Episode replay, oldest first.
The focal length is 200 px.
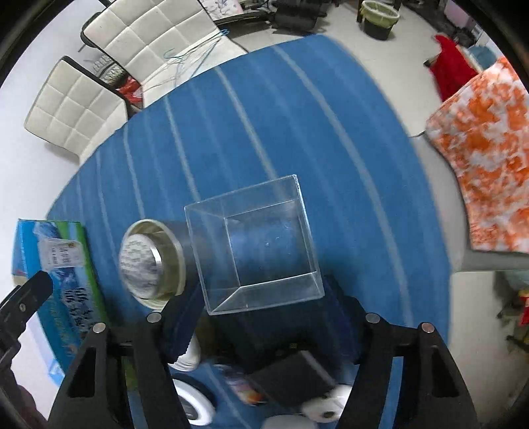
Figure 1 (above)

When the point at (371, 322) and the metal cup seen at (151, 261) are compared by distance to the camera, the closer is the point at (371, 322).
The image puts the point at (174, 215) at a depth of seventeen centimetres.
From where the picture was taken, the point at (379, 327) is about seven centimetres away.
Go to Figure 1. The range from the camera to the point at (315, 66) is fifteen centimetres.
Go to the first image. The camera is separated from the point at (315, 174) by fifteen centimetres.
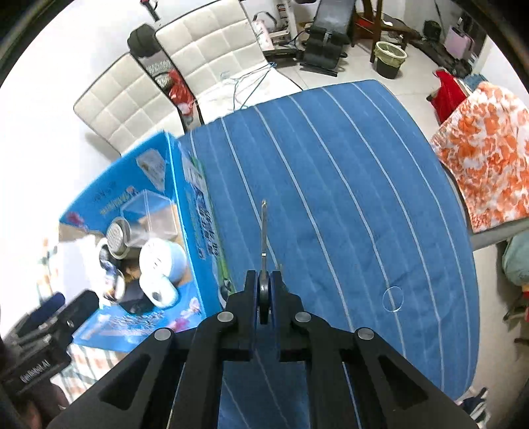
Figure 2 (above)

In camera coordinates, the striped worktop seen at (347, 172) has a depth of thirty-two centimetres.
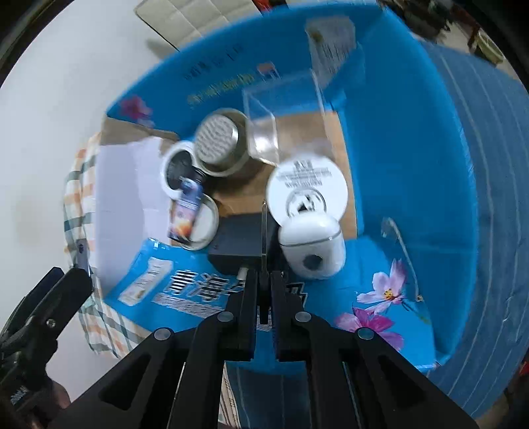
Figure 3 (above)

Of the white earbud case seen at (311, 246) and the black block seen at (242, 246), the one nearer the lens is the white earbud case.
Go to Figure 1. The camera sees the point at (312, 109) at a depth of fifteen centimetres.
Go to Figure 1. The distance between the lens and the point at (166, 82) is fifty-five centimetres.
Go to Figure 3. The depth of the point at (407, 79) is ten centimetres.
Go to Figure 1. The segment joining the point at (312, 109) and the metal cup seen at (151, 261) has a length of seventeen centimetres.
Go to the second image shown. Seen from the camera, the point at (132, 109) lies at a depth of seventy centimetres.
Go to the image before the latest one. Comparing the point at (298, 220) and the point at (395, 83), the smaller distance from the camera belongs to the point at (298, 220).
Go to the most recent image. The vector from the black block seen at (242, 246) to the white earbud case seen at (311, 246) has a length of six centimetres.
